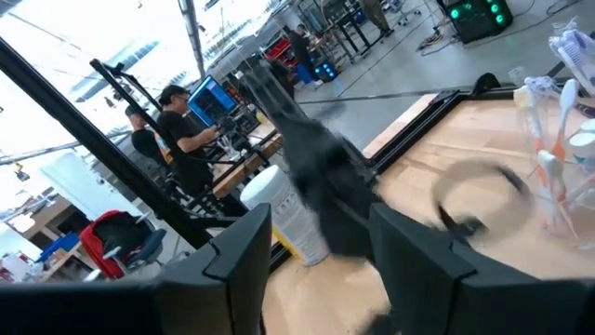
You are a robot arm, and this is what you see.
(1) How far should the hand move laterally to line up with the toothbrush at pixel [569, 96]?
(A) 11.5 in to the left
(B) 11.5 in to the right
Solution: B
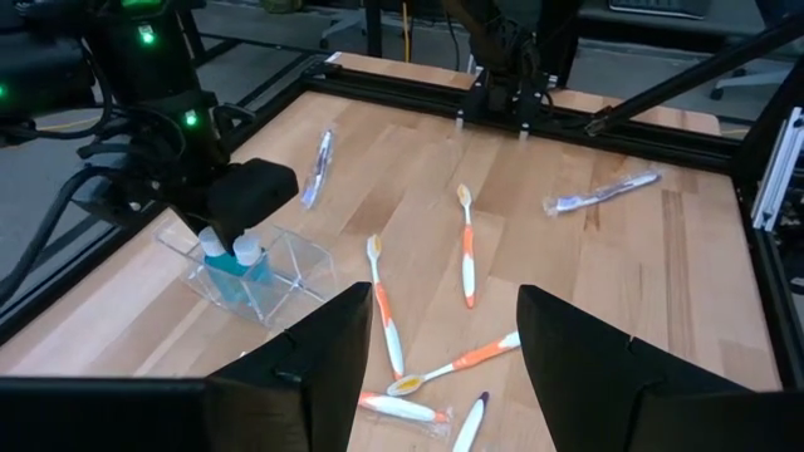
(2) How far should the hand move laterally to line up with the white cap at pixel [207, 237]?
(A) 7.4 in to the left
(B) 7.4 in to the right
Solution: A
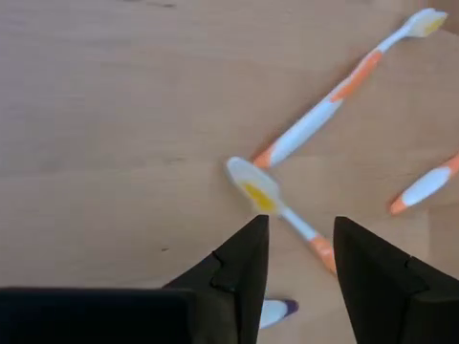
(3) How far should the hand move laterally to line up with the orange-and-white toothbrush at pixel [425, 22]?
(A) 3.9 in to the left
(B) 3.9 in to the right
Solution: B
